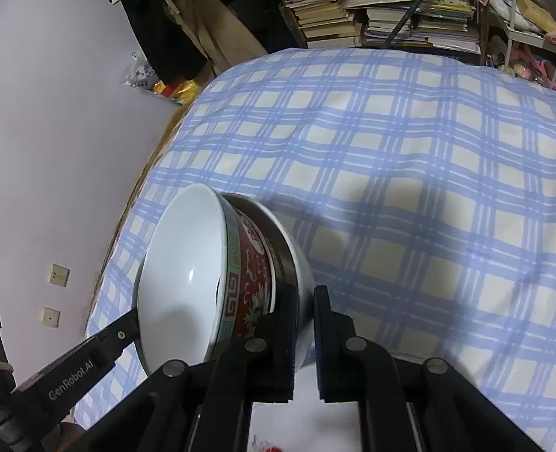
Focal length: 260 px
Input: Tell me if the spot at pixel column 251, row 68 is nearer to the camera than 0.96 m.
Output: Yes.
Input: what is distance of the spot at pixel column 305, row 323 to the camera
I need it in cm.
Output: ~12 cm.
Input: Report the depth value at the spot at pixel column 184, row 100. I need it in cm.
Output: ~99 cm.
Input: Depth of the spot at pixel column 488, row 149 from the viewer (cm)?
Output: ~18 cm.
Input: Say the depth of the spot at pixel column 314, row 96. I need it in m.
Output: ~0.29 m.
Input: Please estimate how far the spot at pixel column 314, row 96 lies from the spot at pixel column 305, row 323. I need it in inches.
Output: ~11 in.
